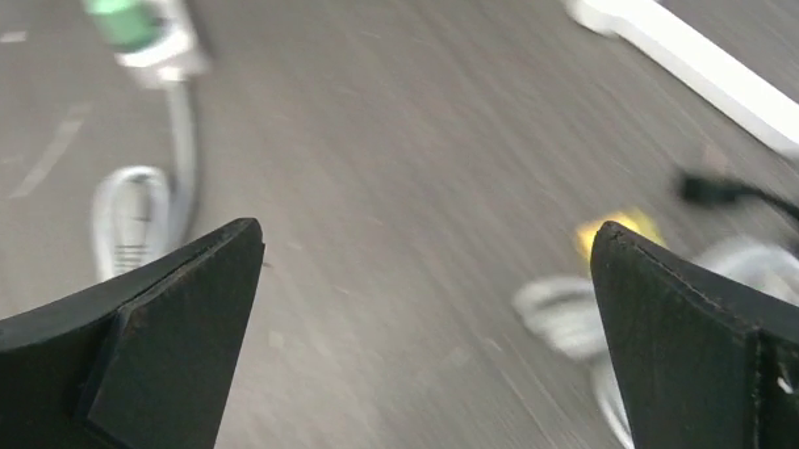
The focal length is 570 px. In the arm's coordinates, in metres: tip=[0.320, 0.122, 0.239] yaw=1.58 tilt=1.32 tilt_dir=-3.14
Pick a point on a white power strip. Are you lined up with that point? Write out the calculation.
White power strip: pixel (171, 59)
Going straight down, the gripper lands at: (422, 348)
Error right in the picture ≈ -0.185 m
Error up in the picture ≈ 0.201 m
Picture right, in the arm's axes = (cos(yaw), sin(yaw)) = (cos(1.58), sin(1.58)) = (-0.009, 1.000)
Picture up, in the arm's axes = (-sin(yaw), cos(yaw)) = (-1.000, -0.009)
Move = error right × picture right + error up × picture up = -0.185 × (-0.009, 1.000) + 0.201 × (-1.000, -0.009) = (-0.199, -0.187) m
Goal = tip + move = (0.320, 0.122) + (-0.199, -0.187) = (0.121, -0.065) m
Length of the move = √((-0.199)² + (-0.187)²) = 0.273 m
Lined up (within 0.02 m)? 0.273 ≥ 0.02, so no
